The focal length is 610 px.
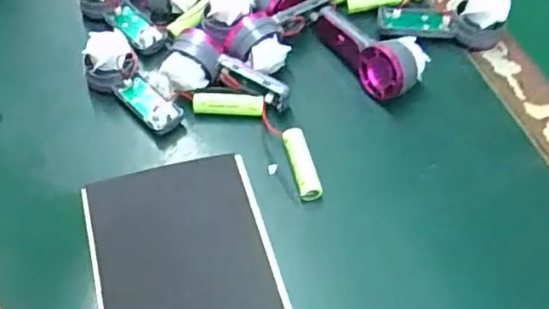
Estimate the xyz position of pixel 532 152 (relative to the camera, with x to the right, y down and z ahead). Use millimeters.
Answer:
(174, -1, 426)

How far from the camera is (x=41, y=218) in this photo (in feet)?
1.319

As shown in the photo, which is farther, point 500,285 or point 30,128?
point 30,128

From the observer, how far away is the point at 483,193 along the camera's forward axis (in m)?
0.401

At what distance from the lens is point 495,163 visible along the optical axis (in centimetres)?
41.6

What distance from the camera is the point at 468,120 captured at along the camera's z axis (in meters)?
0.437

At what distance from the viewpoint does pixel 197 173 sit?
0.395 metres

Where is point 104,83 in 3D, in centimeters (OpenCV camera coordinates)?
(-12.5, -5.2, 44.0)

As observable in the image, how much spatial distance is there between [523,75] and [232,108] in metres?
0.216

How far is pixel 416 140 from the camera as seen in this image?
425 millimetres

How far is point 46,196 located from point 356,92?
0.761 feet

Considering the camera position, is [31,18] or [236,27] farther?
[31,18]

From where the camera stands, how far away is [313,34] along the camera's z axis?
0.477 m

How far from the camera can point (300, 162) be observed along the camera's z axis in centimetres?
39.9

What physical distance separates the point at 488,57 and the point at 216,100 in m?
0.209

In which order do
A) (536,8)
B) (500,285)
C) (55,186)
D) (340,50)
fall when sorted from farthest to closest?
(536,8) → (340,50) → (55,186) → (500,285)

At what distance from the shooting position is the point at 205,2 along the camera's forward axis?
46.9 cm

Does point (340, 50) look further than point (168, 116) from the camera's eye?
Yes

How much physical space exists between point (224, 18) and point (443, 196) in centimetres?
20.5

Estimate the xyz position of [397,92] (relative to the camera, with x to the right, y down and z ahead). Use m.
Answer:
(0.085, -0.043, 0.430)

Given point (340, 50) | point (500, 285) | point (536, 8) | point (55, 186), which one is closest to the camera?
point (500, 285)

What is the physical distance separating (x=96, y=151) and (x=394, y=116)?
0.695 feet

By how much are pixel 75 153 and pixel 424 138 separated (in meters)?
0.243
